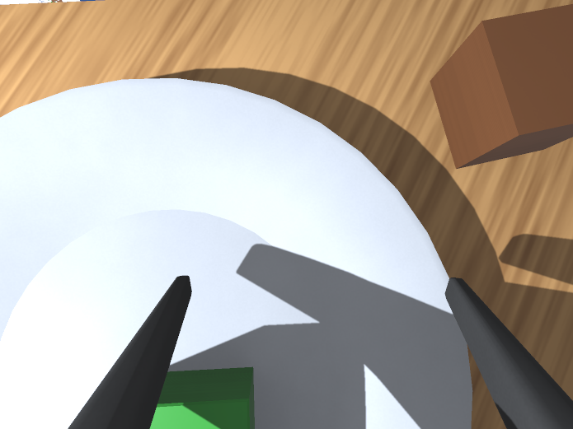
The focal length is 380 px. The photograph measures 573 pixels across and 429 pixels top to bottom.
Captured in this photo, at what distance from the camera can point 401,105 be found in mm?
174

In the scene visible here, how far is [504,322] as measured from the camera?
16.2 centimetres

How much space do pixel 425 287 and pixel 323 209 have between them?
48 millimetres

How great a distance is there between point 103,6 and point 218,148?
90mm

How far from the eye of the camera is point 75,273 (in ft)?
0.496

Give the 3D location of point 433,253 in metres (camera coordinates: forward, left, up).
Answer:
(0.141, -0.055, -0.014)

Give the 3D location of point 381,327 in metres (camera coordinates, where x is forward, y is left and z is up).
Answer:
(0.147, -0.037, -0.044)

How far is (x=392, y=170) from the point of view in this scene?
0.554ft

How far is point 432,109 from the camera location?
0.572 ft

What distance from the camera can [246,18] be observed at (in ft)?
0.577

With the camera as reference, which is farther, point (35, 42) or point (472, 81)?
point (35, 42)

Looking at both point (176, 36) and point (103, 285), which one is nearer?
point (103, 285)

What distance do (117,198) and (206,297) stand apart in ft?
0.177

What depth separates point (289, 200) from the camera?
15.4cm

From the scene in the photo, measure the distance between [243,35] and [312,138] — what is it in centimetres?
6.6

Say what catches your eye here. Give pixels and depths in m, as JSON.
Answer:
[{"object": "block", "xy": [514, 86], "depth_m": 0.131}, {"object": "plate", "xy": [251, 249], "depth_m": 0.156}]

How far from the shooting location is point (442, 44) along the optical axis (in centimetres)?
18.0

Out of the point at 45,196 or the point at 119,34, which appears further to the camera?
the point at 119,34
